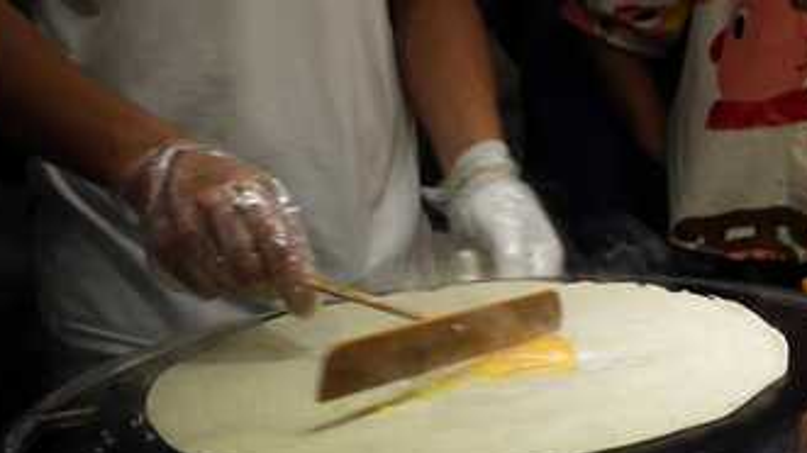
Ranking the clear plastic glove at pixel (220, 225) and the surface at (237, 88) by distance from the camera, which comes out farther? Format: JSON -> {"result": "surface at (237, 88)"}
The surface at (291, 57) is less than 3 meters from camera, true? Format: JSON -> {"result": true}
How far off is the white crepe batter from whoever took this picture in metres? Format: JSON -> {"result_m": 1.32}
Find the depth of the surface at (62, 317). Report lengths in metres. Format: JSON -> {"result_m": 1.94}
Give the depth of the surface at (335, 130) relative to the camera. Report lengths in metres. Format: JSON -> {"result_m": 1.94}
